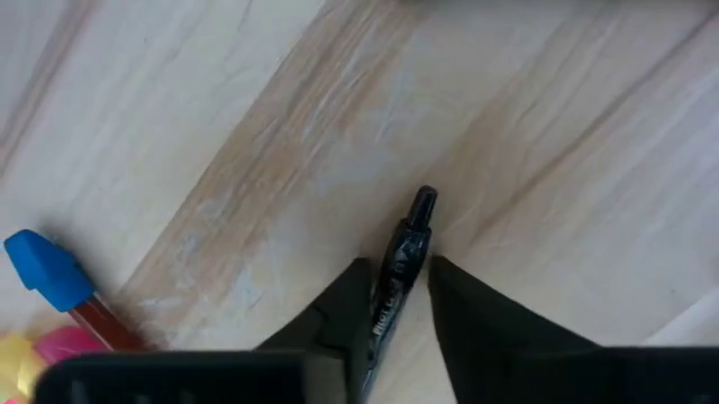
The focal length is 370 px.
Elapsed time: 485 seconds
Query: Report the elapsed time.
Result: 485 seconds
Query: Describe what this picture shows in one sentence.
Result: A black pen lies between the dark jaws of a gripper on a pale wood-grain surface, with a blue-tipped brown object and some pink and yellow items at the lower left.
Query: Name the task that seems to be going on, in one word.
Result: Grasping
Query: Range to the point at (461, 248), in mm? Roughly is fine.
Result: Roughly 82 mm.
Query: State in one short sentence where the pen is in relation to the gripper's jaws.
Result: The pen is between the gripper's two jaws.
Query: What depth would a depth sensor at the camera report for the black pen at (401, 264), in mm? Roughly is fine.
Result: Roughly 80 mm.
